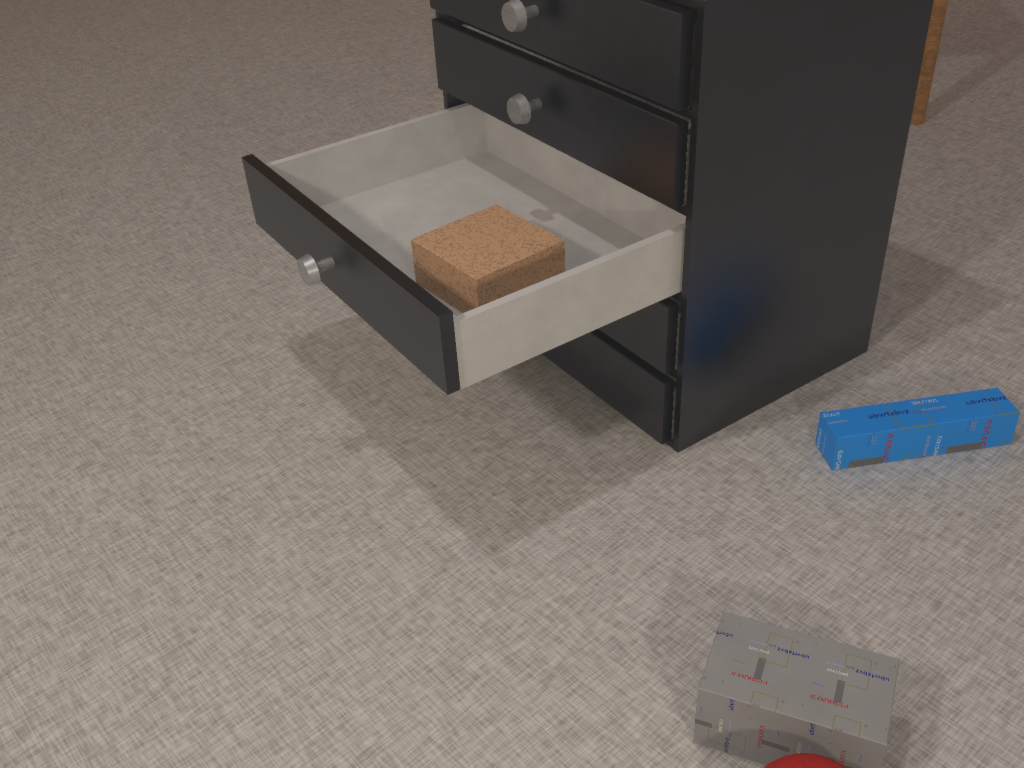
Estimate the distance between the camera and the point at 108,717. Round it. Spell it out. thirty-one inches
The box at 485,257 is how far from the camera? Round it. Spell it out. thirty-four inches
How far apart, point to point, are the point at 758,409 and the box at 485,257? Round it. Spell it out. fourteen inches
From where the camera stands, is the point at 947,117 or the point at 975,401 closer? the point at 975,401
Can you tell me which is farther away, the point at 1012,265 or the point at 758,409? the point at 1012,265
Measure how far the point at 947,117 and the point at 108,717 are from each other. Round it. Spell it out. fifty-seven inches
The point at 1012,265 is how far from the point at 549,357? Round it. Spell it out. twenty-three inches
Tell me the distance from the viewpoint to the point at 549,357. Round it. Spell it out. forty-four inches
